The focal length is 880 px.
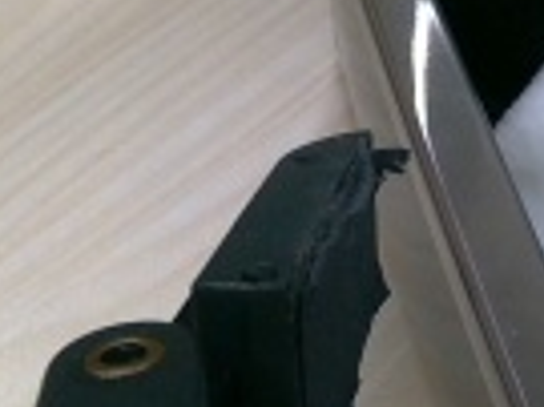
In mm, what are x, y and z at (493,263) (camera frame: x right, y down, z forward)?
(26, 7, 101)

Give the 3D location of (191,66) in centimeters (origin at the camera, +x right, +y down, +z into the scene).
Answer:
(-2.3, -4.2, 28.0)

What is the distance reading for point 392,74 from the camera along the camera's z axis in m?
0.101

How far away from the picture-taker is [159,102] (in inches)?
10.77

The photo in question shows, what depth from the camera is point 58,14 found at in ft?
0.962

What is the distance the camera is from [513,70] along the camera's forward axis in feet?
0.500

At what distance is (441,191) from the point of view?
0.096 m

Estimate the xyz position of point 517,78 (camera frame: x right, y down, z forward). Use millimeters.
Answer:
(44, -23, 153)

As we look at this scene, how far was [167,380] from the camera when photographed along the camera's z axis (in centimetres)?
7.0

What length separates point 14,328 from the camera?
0.787 ft

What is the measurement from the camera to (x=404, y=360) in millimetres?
226

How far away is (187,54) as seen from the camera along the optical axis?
283 mm
